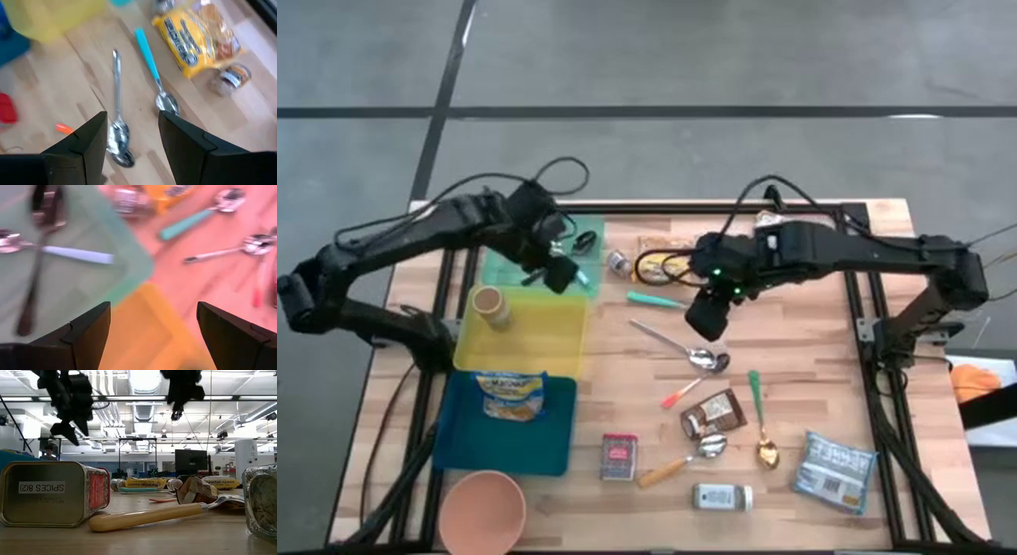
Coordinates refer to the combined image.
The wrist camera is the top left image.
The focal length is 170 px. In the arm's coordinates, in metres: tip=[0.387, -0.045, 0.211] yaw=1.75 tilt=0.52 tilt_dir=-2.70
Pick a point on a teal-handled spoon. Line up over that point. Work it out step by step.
Teal-handled spoon: at (155, 77)
Spot straight below the gripper: (143, 117)
Error right in the image ~ 0.024 m
Error up in the image ~ 0.076 m
Image right, in the arm's axes = (cos(yaw), sin(yaw)) = (cos(1.75), sin(1.75)) = (-0.178, 0.984)
Image up, in the arm's axes = (-sin(yaw), cos(yaw)) = (-0.984, -0.178)
Move = error right * image right + error up * image up = 0.024 * (-0.178, 0.984) + 0.076 * (-0.984, -0.178) = (-0.079, 0.010) m
New position = tip + move = (0.387, -0.045) + (-0.079, 0.010) = (0.308, -0.035) m
Length of the move = sqrt((-0.079)**2 + 0.010**2) = 0.080 m
Already lined up (within 0.02 m)? 0.080 >= 0.02, so no
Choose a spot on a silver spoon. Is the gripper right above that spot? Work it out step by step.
Silver spoon: at (117, 111)
Spot straight below the gripper: (143, 117)
Error right in the image ~ -0.050 m
Error up in the image ~ 0.011 m
Image right, in the arm's axes = (cos(yaw), sin(yaw)) = (cos(1.75), sin(1.75)) = (-0.178, 0.984)
Image up, in the arm's axes = (-sin(yaw), cos(yaw)) = (-0.984, -0.178)
Move = error right * image right + error up * image up = -0.050 * (-0.178, 0.984) + 0.011 * (-0.984, -0.178) = (-0.002, -0.051) m
New position = tip + move = (0.387, -0.045) + (-0.002, -0.051) = (0.385, -0.096) m
Length of the move = sqrt((-0.002)**2 + (-0.051)**2) = 0.051 m
Lined up (within 0.02 m)? 0.051 >= 0.02, so no
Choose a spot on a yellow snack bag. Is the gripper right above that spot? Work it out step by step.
Yellow snack bag: at (196, 38)
Spot straight below the gripper: (143, 117)
Error right in the image ~ 0.096 m
Error up in the image ~ 0.138 m
Image right, in the arm's axes = (cos(yaw), sin(yaw)) = (cos(1.75), sin(1.75)) = (-0.178, 0.984)
Image up, in the arm's axes = (-sin(yaw), cos(yaw)) = (-0.984, -0.178)
Move = error right * image right + error up * image up = 0.096 * (-0.178, 0.984) + 0.138 * (-0.984, -0.178) = (-0.153, 0.070) m
New position = tip + move = (0.387, -0.045) + (-0.153, 0.070) = (0.234, 0.025) m
Length of the move = sqrt((-0.153)**2 + 0.070**2) = 0.168 m
Lined up (within 0.02 m)? 0.168 >= 0.02, so no
